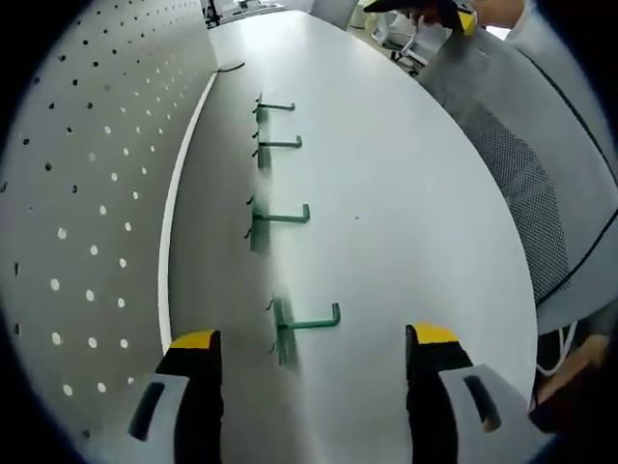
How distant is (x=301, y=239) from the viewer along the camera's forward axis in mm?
145

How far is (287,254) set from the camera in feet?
0.46

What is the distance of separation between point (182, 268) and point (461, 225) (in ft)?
0.78

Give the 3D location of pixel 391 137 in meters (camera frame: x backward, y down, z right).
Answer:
(-0.183, -0.102, 0.083)

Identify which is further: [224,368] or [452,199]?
[452,199]

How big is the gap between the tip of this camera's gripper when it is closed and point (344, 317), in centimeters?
2.4

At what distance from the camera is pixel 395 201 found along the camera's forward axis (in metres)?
0.15

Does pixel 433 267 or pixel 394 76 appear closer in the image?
pixel 433 267

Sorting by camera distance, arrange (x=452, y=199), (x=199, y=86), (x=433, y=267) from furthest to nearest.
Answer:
(x=199, y=86) → (x=452, y=199) → (x=433, y=267)

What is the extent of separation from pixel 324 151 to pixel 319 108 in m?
0.07

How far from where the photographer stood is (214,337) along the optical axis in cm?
9.1

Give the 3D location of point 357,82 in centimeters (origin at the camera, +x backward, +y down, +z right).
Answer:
(-23.1, -22.4, 6.7)

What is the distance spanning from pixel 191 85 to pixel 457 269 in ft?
1.21

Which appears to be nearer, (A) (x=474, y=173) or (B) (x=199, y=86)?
(A) (x=474, y=173)

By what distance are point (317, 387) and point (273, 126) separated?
23.6 centimetres

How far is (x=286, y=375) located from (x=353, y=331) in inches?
2.13

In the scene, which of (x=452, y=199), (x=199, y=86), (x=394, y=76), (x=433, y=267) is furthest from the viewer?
(x=394, y=76)

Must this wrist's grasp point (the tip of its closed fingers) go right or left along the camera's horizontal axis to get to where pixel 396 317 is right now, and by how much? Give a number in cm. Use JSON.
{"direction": "right", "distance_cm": 6.0}

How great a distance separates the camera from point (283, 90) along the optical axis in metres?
0.22

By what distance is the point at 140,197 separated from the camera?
0.11 m

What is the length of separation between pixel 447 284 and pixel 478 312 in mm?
44

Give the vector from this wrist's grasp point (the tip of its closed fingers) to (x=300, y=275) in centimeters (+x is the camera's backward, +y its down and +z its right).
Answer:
(-1.1, -2.4, -0.5)

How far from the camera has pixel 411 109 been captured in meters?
0.21

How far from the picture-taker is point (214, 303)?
129 millimetres

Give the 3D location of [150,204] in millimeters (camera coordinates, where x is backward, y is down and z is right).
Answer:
(-126, -26, -131)

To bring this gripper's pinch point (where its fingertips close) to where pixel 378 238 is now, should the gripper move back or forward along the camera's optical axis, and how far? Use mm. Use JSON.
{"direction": "forward", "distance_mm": 20}

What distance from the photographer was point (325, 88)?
22.2 cm
